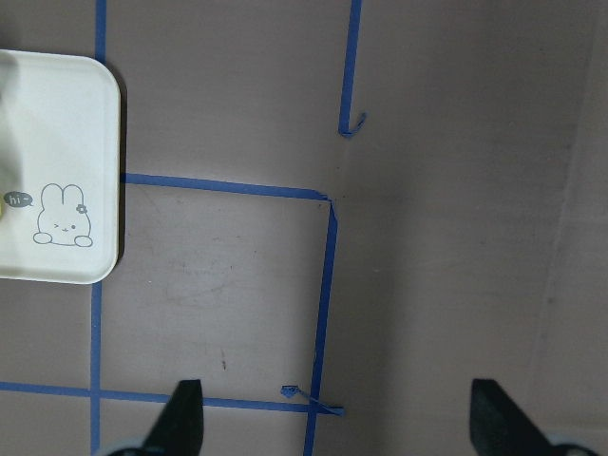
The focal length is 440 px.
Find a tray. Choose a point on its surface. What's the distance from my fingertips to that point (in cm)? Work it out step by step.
Where the fingertips would meet: at (340, 387), depth ≈ 16.0 cm
Tray: at (60, 100), depth ≈ 42.7 cm
Forward = object depth − fingertip depth = 42.7 − 16.0 = 26.7 cm
Right of the fingertips ≈ -25.1 cm
Down from the fingertips ≈ -18.3 cm
Total distance = √(forward² + right² + down²) = √(26.7² + (-25.1)² + (-18.3)²) = 41.0 cm
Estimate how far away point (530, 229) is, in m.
0.464
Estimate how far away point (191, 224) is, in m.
0.453
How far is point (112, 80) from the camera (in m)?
0.420
